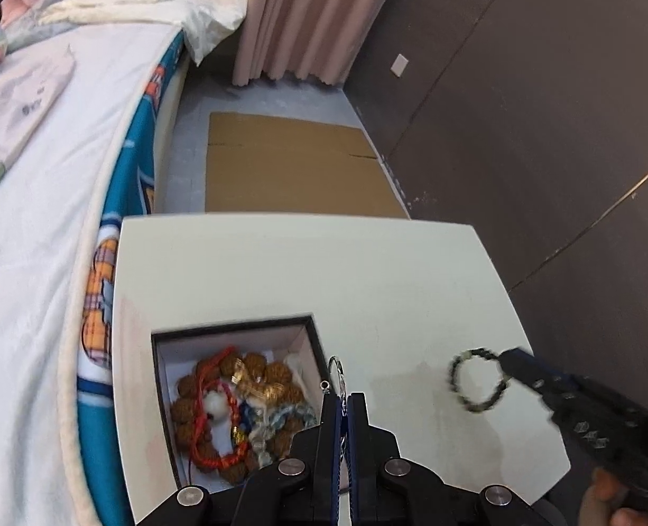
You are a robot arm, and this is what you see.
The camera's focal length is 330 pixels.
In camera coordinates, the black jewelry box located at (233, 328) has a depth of nineteen centimetres.
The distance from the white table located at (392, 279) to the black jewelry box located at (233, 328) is nineteen centimetres.
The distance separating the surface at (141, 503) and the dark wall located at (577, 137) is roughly ninety-four centimetres.
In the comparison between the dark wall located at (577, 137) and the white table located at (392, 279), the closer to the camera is the white table.
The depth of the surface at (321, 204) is one hundred five centimetres.
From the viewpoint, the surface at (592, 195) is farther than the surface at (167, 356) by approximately thirty-four centimetres.
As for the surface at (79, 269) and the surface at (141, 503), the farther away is the surface at (79, 269).
